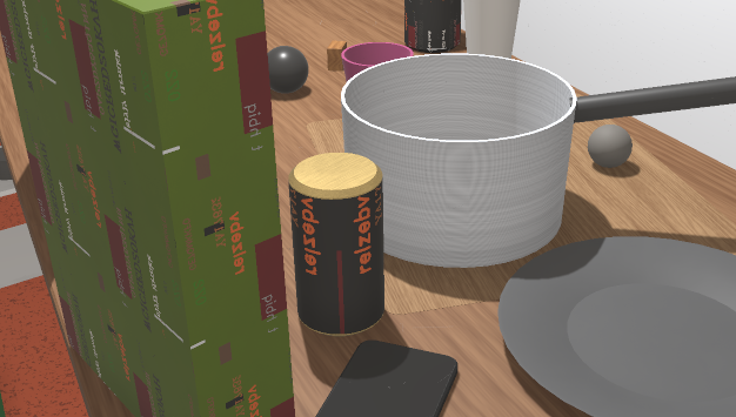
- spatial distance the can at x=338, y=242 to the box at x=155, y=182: 20 centimeters
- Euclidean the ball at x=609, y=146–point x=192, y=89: 55 centimeters
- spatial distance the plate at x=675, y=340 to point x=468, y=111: 32 centimeters
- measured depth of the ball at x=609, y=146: 86 centimeters
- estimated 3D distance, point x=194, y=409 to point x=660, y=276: 39 centimeters
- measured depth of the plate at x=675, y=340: 64 centimeters
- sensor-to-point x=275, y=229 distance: 48 centimeters
